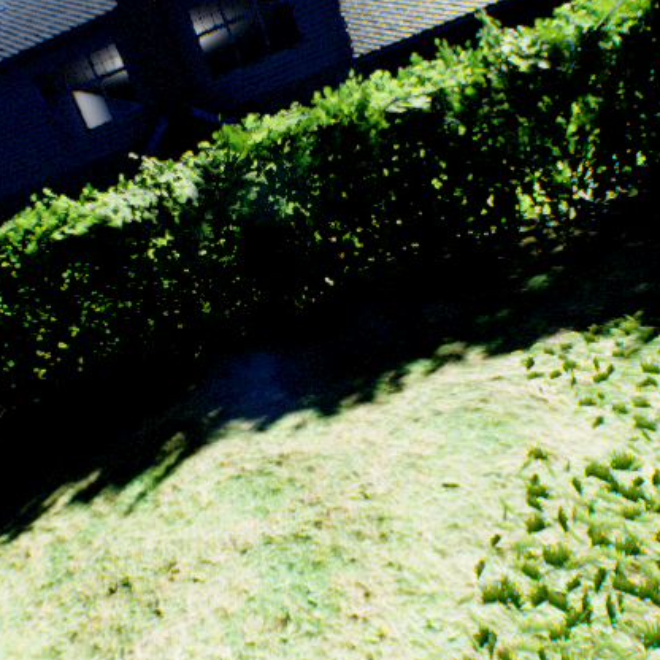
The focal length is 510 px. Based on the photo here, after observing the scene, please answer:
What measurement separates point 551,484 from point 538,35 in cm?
421

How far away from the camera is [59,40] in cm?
1258

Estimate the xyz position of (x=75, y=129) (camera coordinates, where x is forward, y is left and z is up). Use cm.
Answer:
(1839, 1014, 797)

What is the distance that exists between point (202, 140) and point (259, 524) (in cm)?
1266

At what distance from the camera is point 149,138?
43.6ft

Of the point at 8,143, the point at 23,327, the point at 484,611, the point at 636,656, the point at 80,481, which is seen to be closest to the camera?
the point at 636,656

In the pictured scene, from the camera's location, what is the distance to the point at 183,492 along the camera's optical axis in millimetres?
3793

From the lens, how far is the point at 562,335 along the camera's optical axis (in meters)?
4.11

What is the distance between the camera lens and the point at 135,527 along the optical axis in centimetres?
372

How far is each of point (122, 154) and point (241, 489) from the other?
13.6m

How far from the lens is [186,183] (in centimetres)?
516

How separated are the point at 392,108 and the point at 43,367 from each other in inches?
204

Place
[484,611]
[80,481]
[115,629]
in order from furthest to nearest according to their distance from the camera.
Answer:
1. [80,481]
2. [115,629]
3. [484,611]

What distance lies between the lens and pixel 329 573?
8.76 ft

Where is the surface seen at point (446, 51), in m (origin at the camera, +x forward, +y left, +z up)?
(5.15, -1.18, 2.89)

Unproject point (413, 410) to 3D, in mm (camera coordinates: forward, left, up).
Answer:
(3754, -557, -544)

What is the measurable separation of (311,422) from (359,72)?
490 inches

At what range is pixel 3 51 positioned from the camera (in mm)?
13120

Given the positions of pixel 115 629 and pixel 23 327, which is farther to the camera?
pixel 23 327

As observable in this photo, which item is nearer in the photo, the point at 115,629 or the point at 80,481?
the point at 115,629

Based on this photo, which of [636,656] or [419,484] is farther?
[419,484]

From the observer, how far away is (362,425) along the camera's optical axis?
376 cm

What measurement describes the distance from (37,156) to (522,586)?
16523 millimetres
